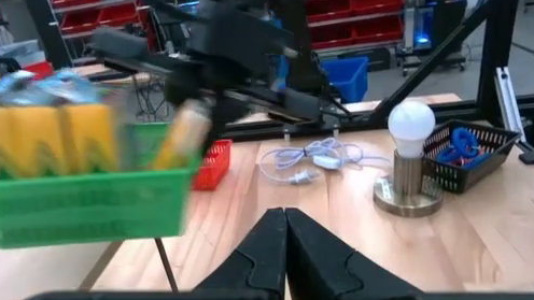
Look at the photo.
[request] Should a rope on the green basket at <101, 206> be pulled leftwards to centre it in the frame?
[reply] no
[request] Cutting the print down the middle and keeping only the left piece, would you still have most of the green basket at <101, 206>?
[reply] yes
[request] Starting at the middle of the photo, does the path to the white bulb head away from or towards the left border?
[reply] away from
